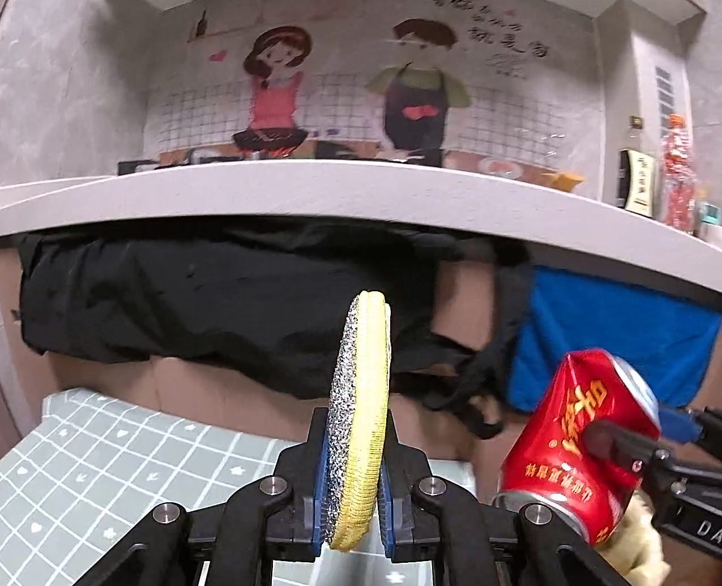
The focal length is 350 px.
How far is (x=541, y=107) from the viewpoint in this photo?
0.749m

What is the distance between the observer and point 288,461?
0.275 feet

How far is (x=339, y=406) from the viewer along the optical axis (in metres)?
0.094

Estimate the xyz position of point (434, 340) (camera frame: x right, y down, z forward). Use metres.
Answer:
(0.074, 0.047, 0.343)

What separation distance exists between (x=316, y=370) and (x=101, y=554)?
1.002 ft

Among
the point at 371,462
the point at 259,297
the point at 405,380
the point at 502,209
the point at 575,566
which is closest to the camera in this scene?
the point at 575,566

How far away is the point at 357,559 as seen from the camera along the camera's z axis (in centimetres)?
25.2

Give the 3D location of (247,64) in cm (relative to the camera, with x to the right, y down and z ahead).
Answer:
(-31.6, -66.8, 80.7)

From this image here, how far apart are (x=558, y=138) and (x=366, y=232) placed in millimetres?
793

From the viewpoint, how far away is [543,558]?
4.6 centimetres

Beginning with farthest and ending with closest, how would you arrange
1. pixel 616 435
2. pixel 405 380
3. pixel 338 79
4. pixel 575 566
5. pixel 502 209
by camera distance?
pixel 338 79, pixel 405 380, pixel 502 209, pixel 616 435, pixel 575 566

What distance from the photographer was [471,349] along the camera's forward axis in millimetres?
323

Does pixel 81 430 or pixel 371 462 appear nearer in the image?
pixel 371 462

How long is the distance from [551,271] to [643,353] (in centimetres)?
17.6

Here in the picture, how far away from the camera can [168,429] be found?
0.391 m

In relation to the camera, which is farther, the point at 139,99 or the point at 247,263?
the point at 139,99

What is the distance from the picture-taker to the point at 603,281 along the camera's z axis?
309 millimetres

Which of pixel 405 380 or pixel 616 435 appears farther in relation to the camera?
pixel 405 380

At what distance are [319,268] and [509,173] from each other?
71.0 centimetres

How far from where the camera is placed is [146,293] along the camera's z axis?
1.185 ft

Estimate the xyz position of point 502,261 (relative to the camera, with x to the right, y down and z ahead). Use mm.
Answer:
(138, -33, 322)

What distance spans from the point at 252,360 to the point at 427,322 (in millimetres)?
188

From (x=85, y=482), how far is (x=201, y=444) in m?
0.168
